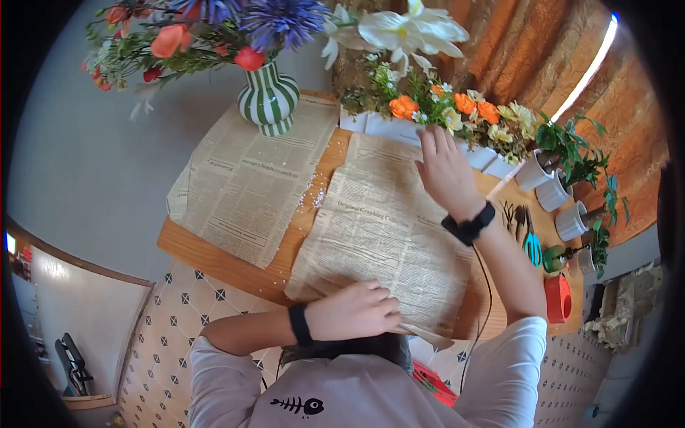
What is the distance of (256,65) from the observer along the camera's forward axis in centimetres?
17.7

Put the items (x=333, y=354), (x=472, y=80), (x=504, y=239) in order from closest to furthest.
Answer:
(x=504, y=239) → (x=333, y=354) → (x=472, y=80)

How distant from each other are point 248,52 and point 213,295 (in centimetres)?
132.0

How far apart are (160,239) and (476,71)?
135.3 cm

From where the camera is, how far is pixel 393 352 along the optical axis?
473 mm

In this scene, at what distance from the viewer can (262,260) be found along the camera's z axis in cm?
40.3

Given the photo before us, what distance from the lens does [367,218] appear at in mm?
447

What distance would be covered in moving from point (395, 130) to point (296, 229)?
0.328 meters

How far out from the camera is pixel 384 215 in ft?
1.483

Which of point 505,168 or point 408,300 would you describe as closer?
point 408,300

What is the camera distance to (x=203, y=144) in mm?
505

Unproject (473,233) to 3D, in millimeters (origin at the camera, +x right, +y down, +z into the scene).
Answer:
(200, 28, 294)

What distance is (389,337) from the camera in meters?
0.491

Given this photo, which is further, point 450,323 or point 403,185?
point 403,185

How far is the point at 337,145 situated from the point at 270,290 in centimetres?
36.8

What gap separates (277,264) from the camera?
40.7 cm

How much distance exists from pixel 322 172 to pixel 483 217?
0.345 metres

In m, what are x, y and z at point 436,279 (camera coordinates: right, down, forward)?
(0.189, 0.131, 0.402)

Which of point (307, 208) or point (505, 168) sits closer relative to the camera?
point (307, 208)

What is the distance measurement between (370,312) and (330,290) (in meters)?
0.139

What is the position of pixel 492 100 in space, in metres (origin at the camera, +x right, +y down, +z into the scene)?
(0.709, -0.544, 0.743)

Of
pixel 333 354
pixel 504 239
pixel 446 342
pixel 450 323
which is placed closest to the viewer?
pixel 504 239

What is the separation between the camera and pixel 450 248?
42.8 centimetres
